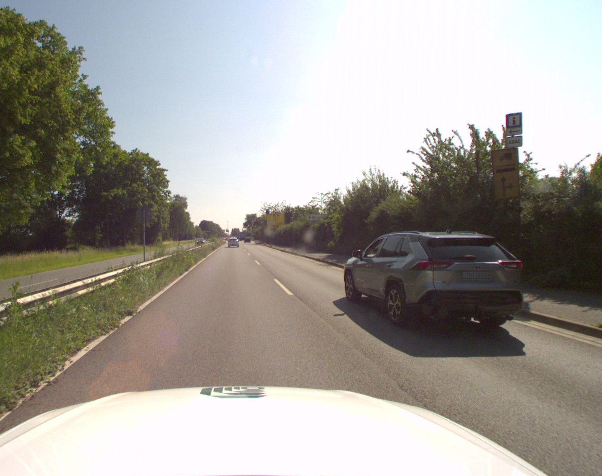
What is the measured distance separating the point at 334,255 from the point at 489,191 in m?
15.5

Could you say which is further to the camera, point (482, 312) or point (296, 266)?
point (296, 266)

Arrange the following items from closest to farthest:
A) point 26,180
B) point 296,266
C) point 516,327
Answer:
point 516,327 → point 296,266 → point 26,180

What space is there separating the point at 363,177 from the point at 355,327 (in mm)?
21493

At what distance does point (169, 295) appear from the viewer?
1017 cm

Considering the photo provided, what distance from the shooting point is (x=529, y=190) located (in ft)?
45.4

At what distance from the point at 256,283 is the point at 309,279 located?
8.06ft

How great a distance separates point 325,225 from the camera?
3560 cm

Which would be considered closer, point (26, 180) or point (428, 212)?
point (428, 212)

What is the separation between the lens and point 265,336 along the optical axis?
625 centimetres

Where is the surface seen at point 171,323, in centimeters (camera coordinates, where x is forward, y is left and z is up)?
(695, 243, -156)

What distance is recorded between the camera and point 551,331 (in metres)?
7.37

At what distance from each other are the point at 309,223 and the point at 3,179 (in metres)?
30.4

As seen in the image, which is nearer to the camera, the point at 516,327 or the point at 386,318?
the point at 516,327

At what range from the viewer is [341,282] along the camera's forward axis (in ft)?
46.7

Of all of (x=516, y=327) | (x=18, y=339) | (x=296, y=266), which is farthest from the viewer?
(x=296, y=266)

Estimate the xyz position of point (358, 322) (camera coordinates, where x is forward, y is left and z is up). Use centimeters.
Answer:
(757, -98, -154)

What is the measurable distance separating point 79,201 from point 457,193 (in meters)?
49.7

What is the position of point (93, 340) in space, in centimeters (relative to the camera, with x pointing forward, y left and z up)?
(557, 321, -156)

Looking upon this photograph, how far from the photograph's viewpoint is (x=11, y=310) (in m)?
4.60

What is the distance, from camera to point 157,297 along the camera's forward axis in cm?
1004

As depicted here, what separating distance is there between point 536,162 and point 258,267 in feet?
39.3

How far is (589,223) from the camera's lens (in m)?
10.6
